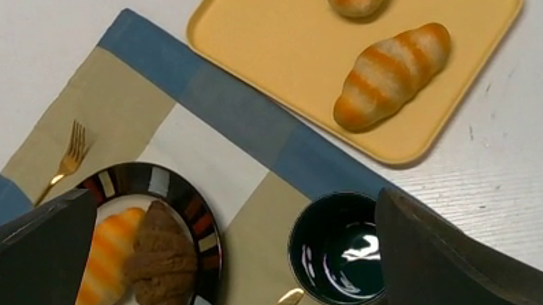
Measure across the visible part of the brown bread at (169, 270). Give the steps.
True size ≈ 6.4 cm
Opposite edges: (126, 264), (195, 274)
Apparent size = √((195 - 126)² + (274 - 264)²) = 70 px
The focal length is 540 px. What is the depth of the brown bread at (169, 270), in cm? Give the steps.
Depth = focal length × true size / apparent size = 540 × 6.4 / 70 = 49.4 cm
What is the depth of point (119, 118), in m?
0.618
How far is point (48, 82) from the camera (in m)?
0.678
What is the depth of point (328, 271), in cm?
46.8
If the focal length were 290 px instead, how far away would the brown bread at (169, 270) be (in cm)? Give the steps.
Depth = focal length × true size / apparent size = 290 × 6.4 / 70 = 26.5 cm
